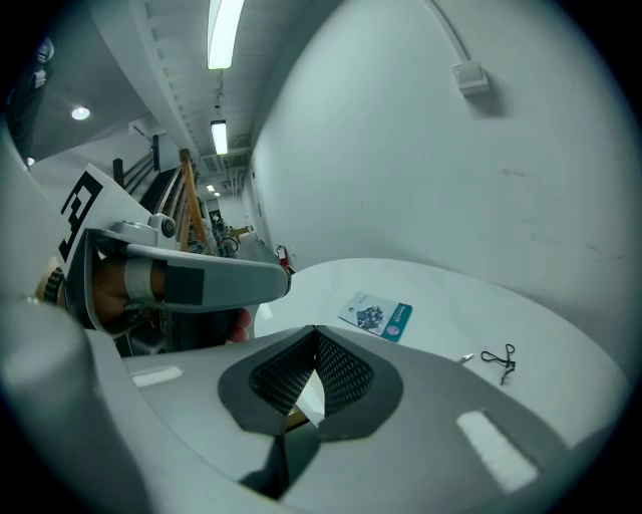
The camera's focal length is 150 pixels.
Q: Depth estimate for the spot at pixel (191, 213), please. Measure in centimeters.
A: 209.5 cm
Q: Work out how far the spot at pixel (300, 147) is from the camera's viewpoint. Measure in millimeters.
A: 1029 mm
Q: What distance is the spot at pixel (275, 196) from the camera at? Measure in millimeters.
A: 1932 mm
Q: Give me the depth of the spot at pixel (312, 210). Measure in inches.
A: 45.3 in
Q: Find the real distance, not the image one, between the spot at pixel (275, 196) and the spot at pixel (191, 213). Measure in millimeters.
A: 1579 mm
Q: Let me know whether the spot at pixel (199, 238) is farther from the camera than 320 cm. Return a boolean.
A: false
